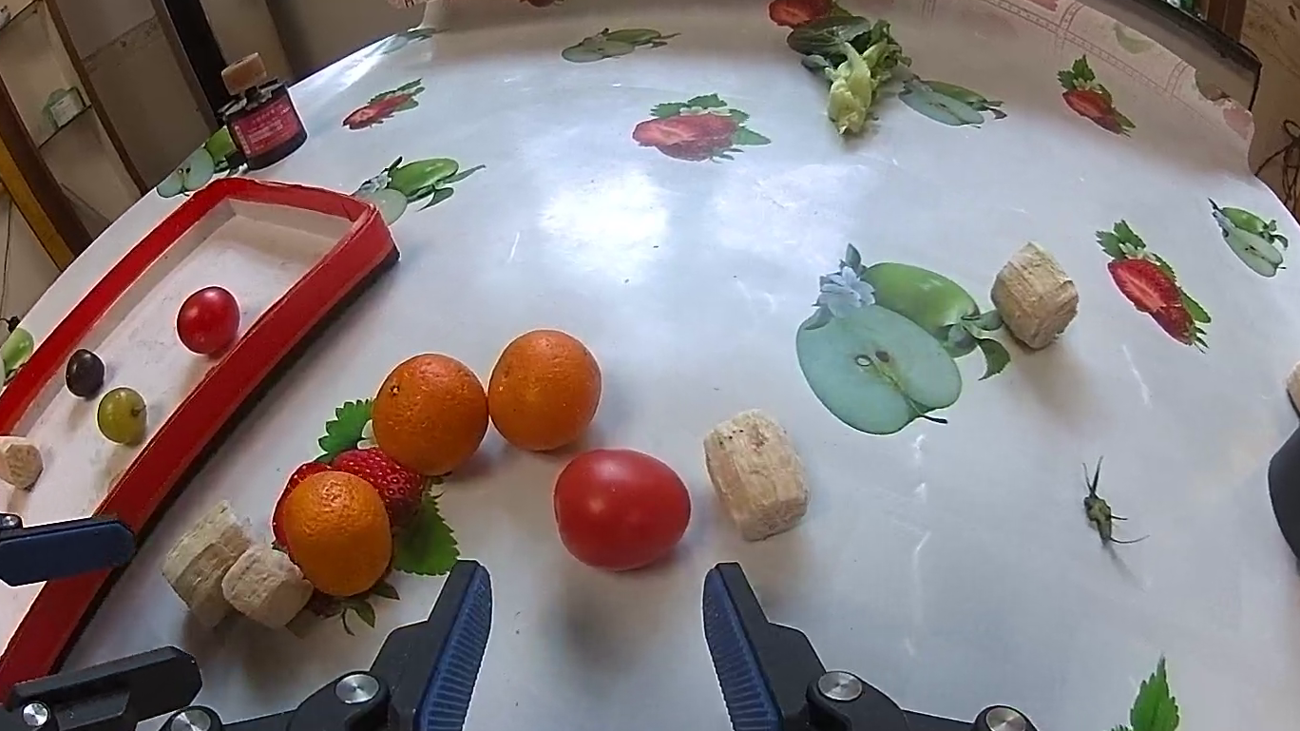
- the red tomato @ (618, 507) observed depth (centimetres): 13.7
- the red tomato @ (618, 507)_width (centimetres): 3.4
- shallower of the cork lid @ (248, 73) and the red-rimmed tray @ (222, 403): red-rimmed tray
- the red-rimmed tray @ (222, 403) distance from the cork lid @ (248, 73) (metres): 0.308
